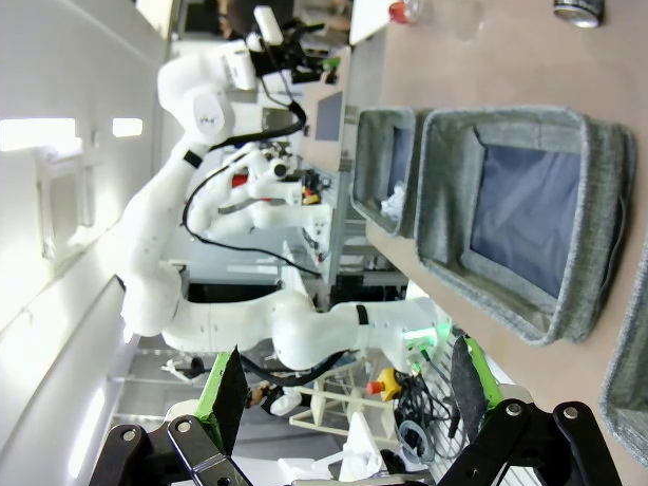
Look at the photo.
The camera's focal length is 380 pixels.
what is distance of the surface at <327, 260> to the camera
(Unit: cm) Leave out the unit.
204
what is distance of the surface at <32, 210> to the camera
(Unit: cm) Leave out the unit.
212
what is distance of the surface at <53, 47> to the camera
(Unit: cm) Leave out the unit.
210
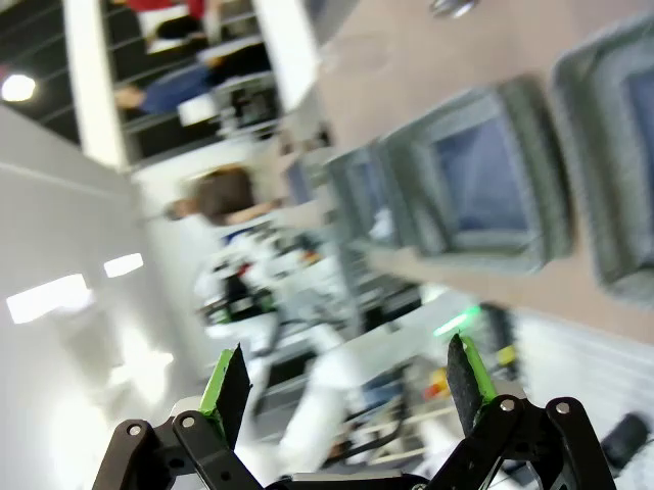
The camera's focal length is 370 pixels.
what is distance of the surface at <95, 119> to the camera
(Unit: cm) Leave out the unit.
458
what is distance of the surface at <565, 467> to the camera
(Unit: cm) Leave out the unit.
7
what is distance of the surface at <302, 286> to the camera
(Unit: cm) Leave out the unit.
211
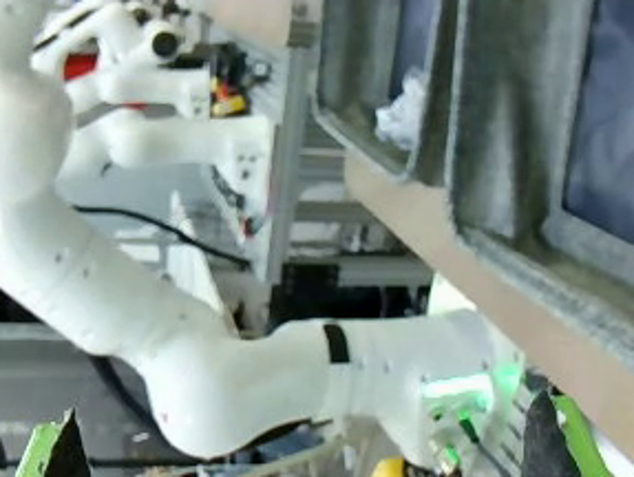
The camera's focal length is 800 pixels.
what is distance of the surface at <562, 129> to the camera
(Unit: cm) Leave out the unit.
55
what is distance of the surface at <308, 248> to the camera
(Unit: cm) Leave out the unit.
218
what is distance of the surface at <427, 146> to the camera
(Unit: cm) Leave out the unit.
63
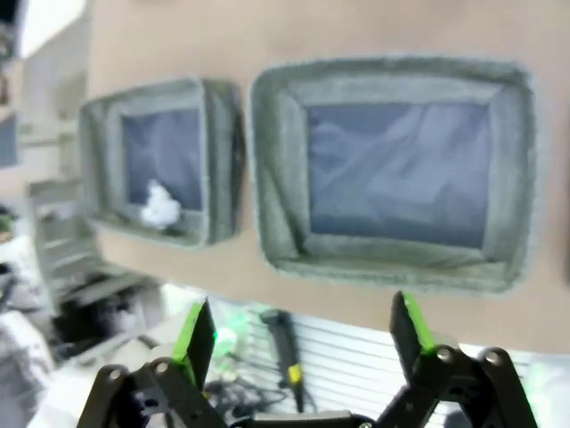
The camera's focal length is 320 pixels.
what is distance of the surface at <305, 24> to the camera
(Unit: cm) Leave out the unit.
36
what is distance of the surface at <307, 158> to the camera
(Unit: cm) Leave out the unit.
39
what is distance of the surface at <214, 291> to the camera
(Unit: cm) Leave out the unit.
51
